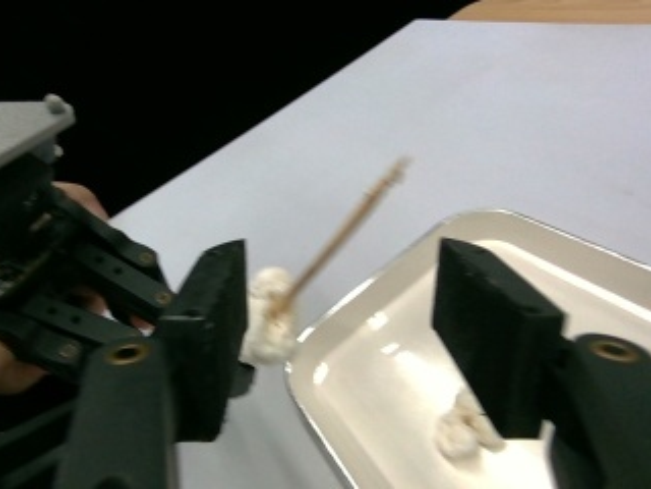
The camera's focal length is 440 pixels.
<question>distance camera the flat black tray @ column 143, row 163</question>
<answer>no flat black tray visible</answer>
